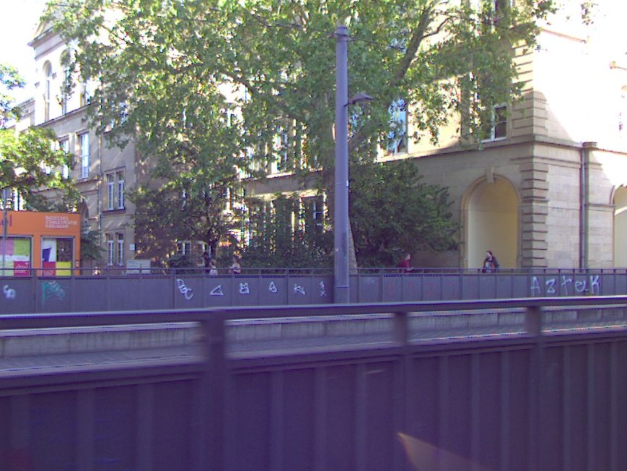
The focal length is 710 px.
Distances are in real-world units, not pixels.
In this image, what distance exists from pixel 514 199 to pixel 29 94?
121 ft

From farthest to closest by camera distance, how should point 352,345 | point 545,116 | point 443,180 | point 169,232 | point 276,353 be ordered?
point 169,232 > point 443,180 > point 545,116 > point 352,345 > point 276,353

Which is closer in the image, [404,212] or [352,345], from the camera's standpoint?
[352,345]

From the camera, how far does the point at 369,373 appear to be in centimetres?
902

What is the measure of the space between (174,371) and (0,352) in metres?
2.76

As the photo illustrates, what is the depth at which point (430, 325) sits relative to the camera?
50.4 feet

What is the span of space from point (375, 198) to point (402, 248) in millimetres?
4202

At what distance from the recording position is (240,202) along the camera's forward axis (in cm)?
3925

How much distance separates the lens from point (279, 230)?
95.9ft

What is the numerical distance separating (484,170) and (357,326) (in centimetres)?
2029

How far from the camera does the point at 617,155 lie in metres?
35.1

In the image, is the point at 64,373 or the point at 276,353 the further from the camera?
the point at 276,353

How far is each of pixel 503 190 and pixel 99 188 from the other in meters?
23.3

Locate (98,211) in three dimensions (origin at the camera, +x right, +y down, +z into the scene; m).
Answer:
(-13.44, -1.46, 43.07)

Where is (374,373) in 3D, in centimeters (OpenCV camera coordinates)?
(71, 164, 899)

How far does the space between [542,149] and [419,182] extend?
5.17 meters

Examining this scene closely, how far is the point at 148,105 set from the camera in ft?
66.7

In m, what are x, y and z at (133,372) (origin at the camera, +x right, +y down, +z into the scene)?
(-2.21, 1.63, 8.51)

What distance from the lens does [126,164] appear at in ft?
133

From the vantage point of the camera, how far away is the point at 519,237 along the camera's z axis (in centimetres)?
3163

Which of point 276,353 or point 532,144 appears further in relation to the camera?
point 532,144

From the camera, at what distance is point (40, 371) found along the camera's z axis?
8356 mm

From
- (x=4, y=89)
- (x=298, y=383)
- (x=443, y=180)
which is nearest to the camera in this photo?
(x=298, y=383)
